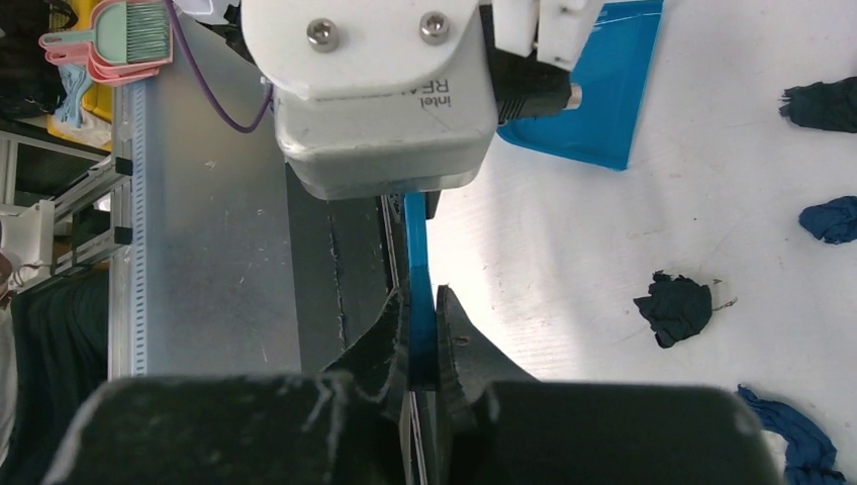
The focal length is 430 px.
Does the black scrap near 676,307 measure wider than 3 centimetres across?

yep

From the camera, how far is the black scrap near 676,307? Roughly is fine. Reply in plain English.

I'd estimate 28 centimetres.

